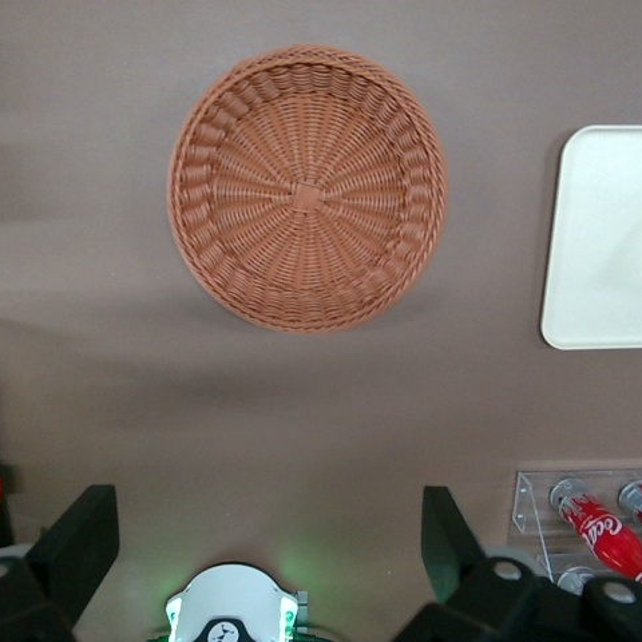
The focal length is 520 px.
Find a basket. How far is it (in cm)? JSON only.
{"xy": [306, 174], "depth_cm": 57.9}
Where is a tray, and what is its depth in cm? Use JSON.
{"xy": [619, 173], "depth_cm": 59.9}
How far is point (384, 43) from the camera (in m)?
0.554
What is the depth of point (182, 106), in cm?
56.4
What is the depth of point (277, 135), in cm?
56.7
